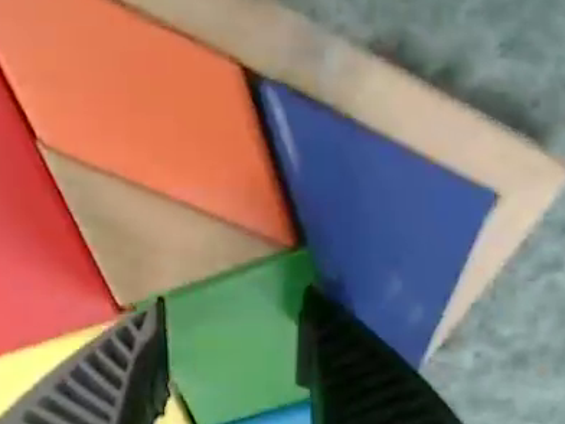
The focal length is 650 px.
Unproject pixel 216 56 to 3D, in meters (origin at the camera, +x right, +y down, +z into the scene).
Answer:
(-0.009, -0.022, 0.093)

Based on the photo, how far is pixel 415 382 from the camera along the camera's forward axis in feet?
0.328

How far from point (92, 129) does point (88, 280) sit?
0.094 feet

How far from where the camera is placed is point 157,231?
0.353 feet

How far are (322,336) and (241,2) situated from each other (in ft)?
0.177

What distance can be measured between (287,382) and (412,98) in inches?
2.34

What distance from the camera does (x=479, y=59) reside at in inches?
4.14

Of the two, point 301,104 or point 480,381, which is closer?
point 301,104

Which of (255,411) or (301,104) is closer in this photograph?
(301,104)

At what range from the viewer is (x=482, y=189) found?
0.359 ft

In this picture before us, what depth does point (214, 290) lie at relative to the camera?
0.113 m

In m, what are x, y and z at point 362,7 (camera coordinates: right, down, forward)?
(0.012, -0.030, 0.098)

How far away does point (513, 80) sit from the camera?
108mm

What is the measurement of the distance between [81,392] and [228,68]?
52mm

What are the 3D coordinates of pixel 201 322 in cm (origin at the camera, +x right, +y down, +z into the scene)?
(-1.5, 2.0, 11.6)

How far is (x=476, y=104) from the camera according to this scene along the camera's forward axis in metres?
0.109

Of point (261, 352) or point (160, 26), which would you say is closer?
point (160, 26)

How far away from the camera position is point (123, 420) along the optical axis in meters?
0.092

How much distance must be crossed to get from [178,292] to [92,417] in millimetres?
29

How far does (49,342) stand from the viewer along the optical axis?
0.117 metres

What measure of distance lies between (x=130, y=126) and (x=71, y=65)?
12 mm
